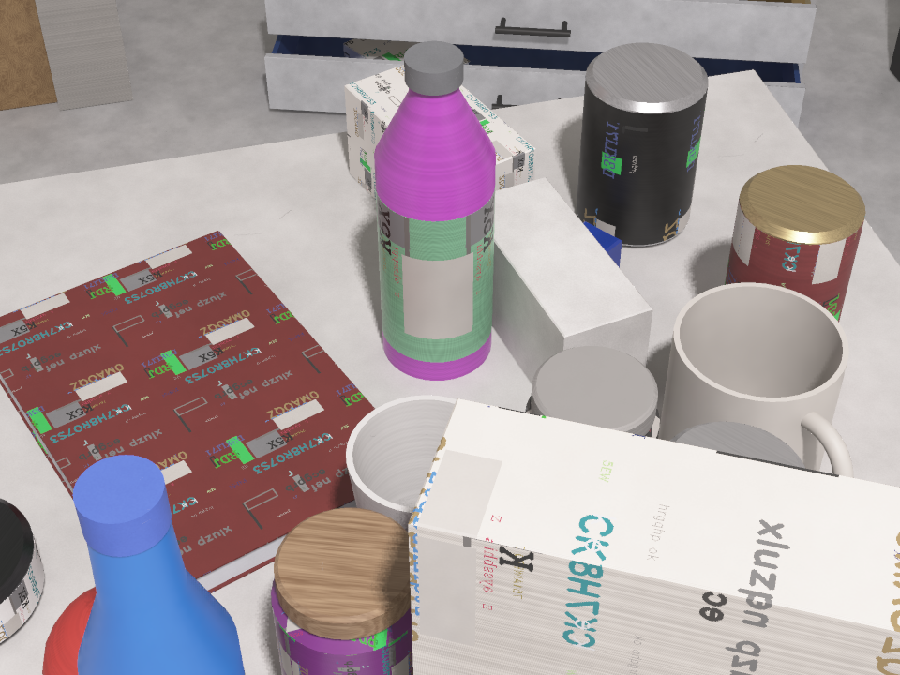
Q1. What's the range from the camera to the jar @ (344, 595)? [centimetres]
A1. 58.8

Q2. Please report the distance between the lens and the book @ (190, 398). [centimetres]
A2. 80.9

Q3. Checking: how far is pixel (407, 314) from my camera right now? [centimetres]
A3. 81.3

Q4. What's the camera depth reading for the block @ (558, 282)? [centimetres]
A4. 80.3

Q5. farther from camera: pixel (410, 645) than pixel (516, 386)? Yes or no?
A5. No.

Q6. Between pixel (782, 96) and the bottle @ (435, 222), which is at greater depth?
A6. pixel (782, 96)

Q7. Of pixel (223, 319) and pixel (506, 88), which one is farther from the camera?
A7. pixel (506, 88)

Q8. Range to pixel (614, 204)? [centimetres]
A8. 90.6

